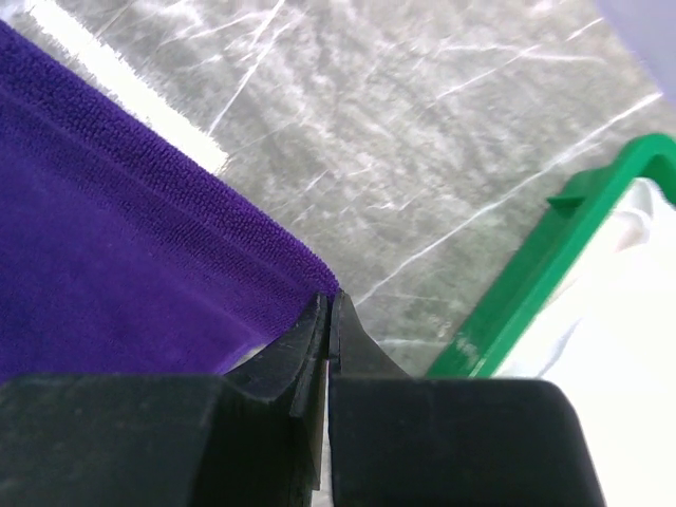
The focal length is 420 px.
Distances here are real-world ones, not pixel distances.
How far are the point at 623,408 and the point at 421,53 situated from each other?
24.5 centimetres

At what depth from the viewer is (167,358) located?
0.21 m

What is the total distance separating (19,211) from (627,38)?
376 millimetres

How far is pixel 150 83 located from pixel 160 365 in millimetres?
152

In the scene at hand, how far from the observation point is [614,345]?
239 millimetres

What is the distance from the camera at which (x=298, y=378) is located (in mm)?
77

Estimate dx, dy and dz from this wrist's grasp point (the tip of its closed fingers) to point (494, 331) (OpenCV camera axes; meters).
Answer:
(0.084, 0.024, 0.071)

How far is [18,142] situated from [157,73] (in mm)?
78

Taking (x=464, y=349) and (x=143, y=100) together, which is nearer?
(x=143, y=100)

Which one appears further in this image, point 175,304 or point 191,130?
point 191,130

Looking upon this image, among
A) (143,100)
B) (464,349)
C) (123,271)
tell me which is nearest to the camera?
(123,271)

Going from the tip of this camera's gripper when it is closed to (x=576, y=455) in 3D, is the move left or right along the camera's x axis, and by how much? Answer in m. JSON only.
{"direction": "right", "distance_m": 0.022}

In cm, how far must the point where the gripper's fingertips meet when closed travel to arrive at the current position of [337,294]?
0.7

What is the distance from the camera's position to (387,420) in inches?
1.25

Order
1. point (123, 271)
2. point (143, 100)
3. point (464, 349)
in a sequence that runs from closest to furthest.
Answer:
point (123, 271), point (143, 100), point (464, 349)

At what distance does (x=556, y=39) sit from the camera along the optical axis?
0.27 meters

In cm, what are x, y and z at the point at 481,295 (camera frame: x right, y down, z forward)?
(8.9, 2.9, 27.4)

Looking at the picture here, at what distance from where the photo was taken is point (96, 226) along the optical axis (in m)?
0.19

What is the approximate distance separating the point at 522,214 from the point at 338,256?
127 millimetres

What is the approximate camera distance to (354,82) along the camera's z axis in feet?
0.81

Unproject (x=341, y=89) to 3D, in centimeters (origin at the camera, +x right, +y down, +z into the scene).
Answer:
(-0.3, -9.6, 24.5)

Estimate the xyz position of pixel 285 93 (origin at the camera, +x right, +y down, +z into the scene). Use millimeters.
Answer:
(-35, -91, 239)

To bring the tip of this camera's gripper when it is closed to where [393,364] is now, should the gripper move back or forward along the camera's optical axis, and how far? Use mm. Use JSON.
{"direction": "back", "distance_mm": 64}

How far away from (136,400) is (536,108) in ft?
0.97

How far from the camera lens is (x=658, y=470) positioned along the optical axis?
0.25m

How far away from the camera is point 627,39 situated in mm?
278
